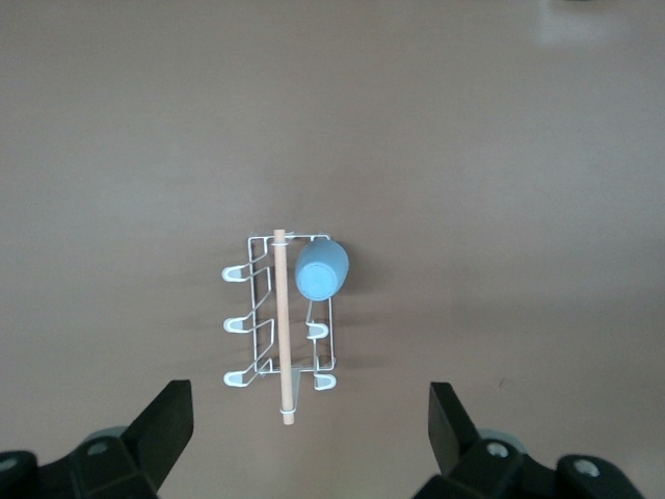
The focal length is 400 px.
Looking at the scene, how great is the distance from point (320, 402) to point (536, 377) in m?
0.38

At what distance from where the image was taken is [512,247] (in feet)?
2.25

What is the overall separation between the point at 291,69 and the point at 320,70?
0.154 ft

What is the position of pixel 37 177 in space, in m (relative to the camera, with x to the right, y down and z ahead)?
(-0.480, -0.124, 0.643)

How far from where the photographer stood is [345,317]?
2.244 ft

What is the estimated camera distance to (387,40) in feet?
2.12

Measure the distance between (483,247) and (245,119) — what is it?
449 millimetres

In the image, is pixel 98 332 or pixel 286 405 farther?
pixel 98 332

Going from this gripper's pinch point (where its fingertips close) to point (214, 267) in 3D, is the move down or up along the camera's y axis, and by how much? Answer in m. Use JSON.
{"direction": "up", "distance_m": 0.040}

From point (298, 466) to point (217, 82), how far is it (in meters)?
0.66

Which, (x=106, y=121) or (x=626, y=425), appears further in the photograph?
(x=626, y=425)

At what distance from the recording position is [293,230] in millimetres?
667

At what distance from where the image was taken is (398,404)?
700mm

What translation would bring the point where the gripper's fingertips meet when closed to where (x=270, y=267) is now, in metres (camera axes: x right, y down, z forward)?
(-0.097, -0.040, 0.504)

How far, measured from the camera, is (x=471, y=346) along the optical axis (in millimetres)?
696

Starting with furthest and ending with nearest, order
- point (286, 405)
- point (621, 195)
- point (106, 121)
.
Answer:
point (621, 195)
point (106, 121)
point (286, 405)

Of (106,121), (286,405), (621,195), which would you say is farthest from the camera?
(621,195)

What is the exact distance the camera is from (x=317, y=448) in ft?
2.30

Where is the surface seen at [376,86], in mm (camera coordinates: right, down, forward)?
(66, -272, 653)

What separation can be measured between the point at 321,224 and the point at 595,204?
47.1 centimetres

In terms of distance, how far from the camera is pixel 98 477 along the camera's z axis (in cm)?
9.3

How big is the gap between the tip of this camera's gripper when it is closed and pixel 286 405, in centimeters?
37.3

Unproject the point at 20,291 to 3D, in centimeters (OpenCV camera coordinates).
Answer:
(-51.9, 6.2, 65.7)

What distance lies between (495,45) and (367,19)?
0.21 m

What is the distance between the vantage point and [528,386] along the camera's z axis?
0.71m

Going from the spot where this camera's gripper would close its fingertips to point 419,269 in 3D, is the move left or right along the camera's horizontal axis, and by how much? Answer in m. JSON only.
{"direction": "right", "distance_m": 0.151}

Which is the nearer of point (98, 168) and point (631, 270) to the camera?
point (98, 168)
